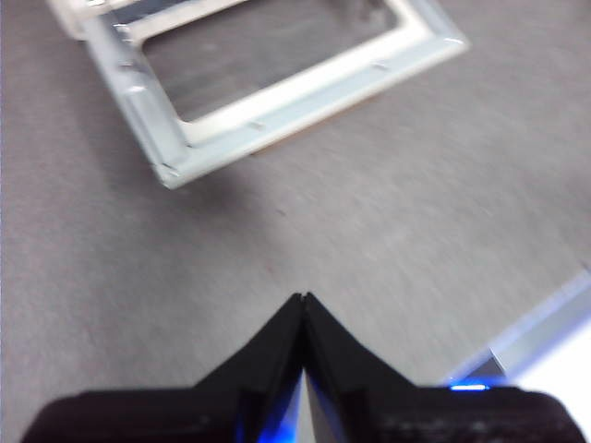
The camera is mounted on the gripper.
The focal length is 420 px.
How far off is the surface at (x=176, y=288) from the surface at (x=307, y=331)?
9.7 inches
How much farther from the camera is the surface at (x=241, y=147) than the surface at (x=307, y=331)?
8.5 inches
The surface at (x=226, y=142) vs the surface at (x=565, y=113), which is nearer the lens?
The surface at (x=226, y=142)
Are the camera and the surface at (x=525, y=32) separated by more than 30 inches?
No
does the surface at (x=176, y=288) sit closer to the lens than the surface at (x=417, y=401) does
No
How long would a straight line from the surface at (x=565, y=113) to the surface at (x=525, y=32) be?
3.9 inches
Can you measure the surface at (x=226, y=142) to the surface at (x=241, y=147)?
0.5 inches
